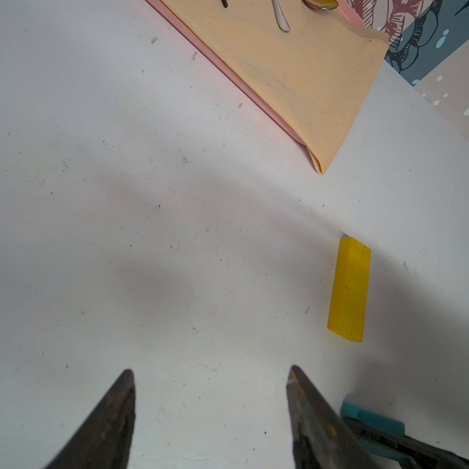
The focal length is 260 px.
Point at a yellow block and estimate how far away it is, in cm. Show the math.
Position in the image: (352, 264)
Edge pixels: (344, 337), (354, 238)
Span in pixels = √((354 − 344)² + (337 − 238)²) = 100 px
Real span ≈ 9.2 cm
Distance from the camera = focal length × real span ÷ span in pixels = 260 × 9.2 ÷ 100 = 23.9 cm
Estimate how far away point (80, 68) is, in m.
0.209
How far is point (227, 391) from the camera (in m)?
0.194
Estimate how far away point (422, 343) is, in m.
0.294
